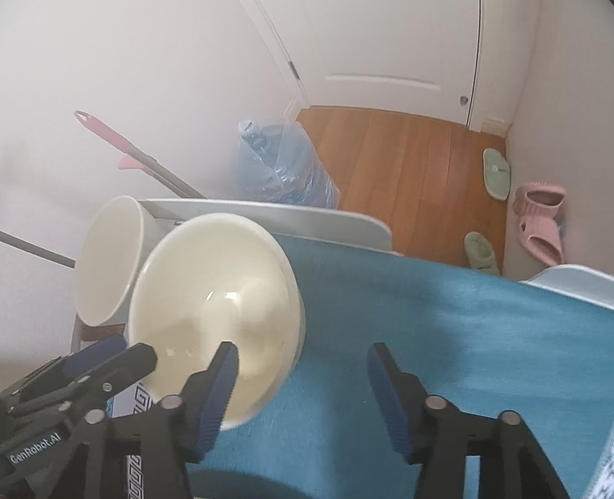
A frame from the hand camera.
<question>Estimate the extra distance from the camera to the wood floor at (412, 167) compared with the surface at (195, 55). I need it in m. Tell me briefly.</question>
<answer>Roughly 0.333 meters farther from the camera.</answer>
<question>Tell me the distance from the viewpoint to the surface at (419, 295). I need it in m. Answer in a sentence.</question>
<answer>The camera is 0.154 meters from the surface at (419, 295).</answer>
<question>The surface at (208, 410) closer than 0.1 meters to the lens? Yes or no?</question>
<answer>yes</answer>
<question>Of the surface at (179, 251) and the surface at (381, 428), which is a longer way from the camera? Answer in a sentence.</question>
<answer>It's the surface at (179, 251).</answer>
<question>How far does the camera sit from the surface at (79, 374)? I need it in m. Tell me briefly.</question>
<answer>Looks like 0.104 meters.</answer>
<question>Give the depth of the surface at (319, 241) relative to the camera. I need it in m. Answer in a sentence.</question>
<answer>It's roughly 0.184 meters from the lens.</answer>
